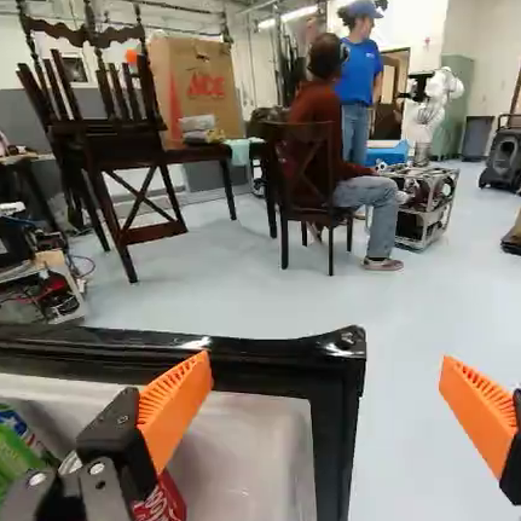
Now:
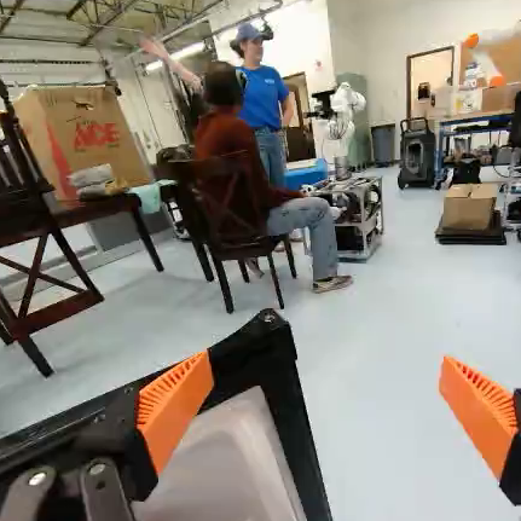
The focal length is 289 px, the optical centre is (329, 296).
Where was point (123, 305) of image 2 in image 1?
[200, 241]
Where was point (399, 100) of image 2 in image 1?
[506, 92]
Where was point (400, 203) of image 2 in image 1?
[474, 201]
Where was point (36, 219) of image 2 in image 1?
[150, 152]
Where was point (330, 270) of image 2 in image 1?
[384, 251]
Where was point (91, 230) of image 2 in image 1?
[184, 171]
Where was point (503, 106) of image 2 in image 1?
out of view
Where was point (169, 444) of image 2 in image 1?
on the gripper
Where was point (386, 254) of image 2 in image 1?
[443, 249]
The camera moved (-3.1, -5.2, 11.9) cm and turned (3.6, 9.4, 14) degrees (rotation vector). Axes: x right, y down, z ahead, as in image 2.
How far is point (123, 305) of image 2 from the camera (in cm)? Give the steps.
Match in image 1: (200, 241)
Lens distortion: small
With the camera's turn undone = (200, 241) rotated by (-3.6, -9.4, -14) degrees = (131, 297)
Parallax in x = 131 - 123 = 8 px, too small to triangulate
Estimated depth ≈ 214.0 cm
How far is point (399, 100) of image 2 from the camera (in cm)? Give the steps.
Match in image 1: (506, 92)
Lens distortion: small
With the camera's turn undone = (506, 92) rotated by (-3.6, -9.4, -14) degrees = (396, 103)
Parallax in x = 396 - 399 = -3 px, too small to triangulate
Estimated depth ≈ 674.9 cm
